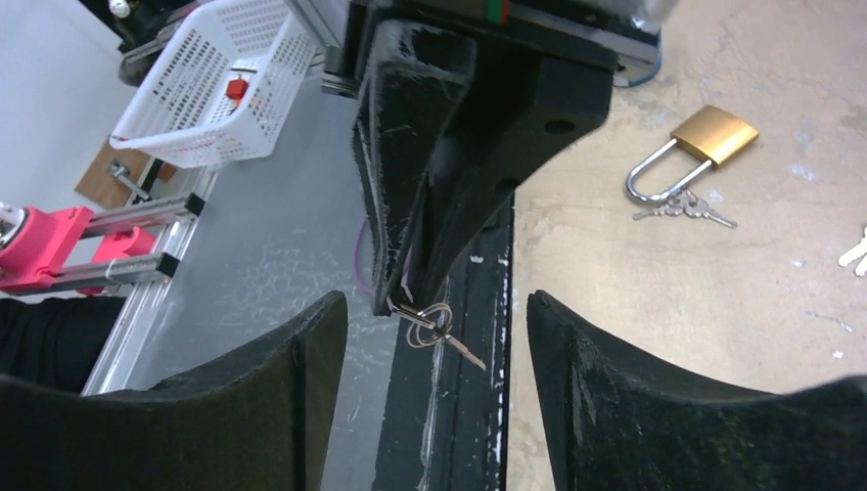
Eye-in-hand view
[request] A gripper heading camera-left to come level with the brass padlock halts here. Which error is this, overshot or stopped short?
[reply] Overshot
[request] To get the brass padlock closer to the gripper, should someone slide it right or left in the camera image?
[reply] Left
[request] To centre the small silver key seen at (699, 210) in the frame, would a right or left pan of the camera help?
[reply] Right
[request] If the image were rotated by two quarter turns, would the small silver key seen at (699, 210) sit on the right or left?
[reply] Left
